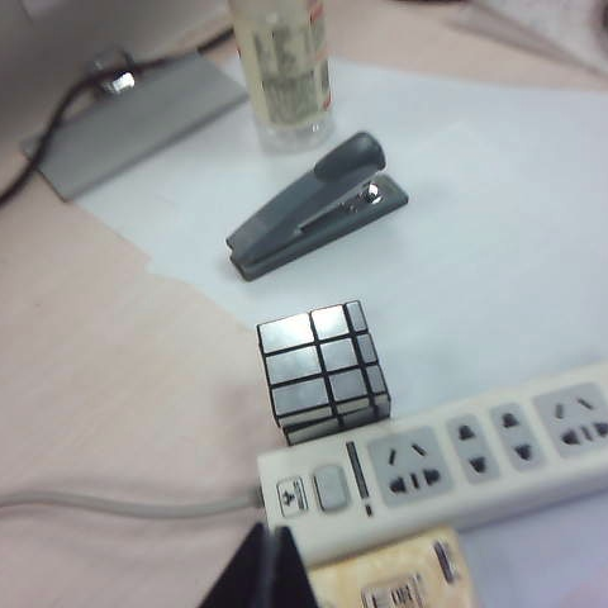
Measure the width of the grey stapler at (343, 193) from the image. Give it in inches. 1.9 inches
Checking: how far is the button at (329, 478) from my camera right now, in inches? 11.0 inches
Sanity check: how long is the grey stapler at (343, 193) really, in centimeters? 11.6 centimeters
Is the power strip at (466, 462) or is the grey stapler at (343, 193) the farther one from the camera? the grey stapler
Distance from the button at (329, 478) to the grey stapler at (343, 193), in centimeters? 19.4 centimeters
